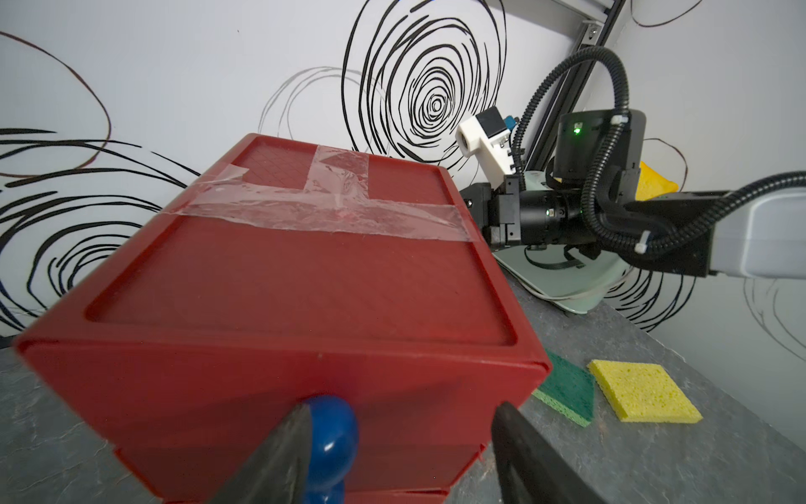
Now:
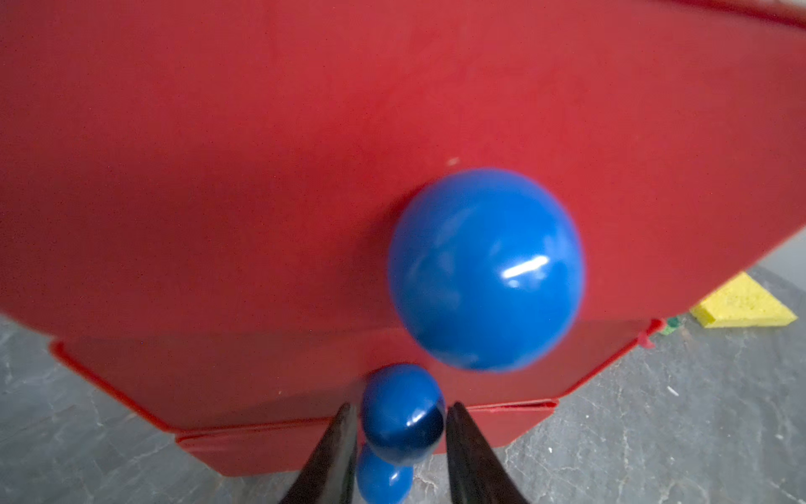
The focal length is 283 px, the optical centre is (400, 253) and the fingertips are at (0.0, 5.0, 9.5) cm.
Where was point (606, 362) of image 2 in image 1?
[468, 464]
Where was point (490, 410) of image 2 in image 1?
[394, 494]
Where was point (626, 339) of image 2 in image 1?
[471, 452]
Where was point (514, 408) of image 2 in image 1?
[413, 494]
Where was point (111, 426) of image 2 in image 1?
[108, 484]
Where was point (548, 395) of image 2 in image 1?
[439, 484]
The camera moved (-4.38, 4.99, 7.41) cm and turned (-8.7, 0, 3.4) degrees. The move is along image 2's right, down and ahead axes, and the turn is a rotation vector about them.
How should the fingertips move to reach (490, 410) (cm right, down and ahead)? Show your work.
In image 1: (394, 494)
Lens distortion: small
With the camera's turn undone = (394, 494) rotated by (8.7, 0, -3.4) degrees = (406, 428)
Shift in x = 406 - 490 = -84 px
Pixels from centre = 406 - 400 = 6 px
Depth = (focal length * move right - pixels from centre * move ahead) / shift = (283 * (-4.38) - 6 * 7.41) / (-84) = (-1239.54 - 44.46) / (-84) = -1284 / (-84) = 15.3 cm
Right of the camera ≈ 4.9 cm
Down from the camera ≈ 8.0 cm
Offset = (right, down, depth) - fingertips = (4.9, 8.0, 15.3) - (0.0, 5.0, 9.5) = (4.9, 3.0, 5.8) cm
Is that point where the fingertips would close? no
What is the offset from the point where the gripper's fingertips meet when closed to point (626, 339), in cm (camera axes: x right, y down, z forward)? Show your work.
In image 1: (471, 452)
Lens distortion: small
With the camera's turn undone = (471, 452) rotated by (8.7, 0, -3.4) degrees = (474, 390)
Shift in x = 474 - 626 = -152 px
Pixels from centre = 474 - 400 = 74 px
Depth = (focal length * move right - pixels from centre * move ahead) / shift = (283 * (-4.38) - 74 * 7.41) / (-152) = (-1239.54 - 548.34) / (-152) = -1787.88 / (-152) = 11.8 cm
Right of the camera ≈ 9.5 cm
Down from the camera ≈ 3.3 cm
Offset = (right, down, depth) - fingertips = (9.5, 3.3, 11.8) - (0.0, 5.0, 9.5) = (9.5, -1.7, 2.3) cm
Is that point where the fingertips would close? no
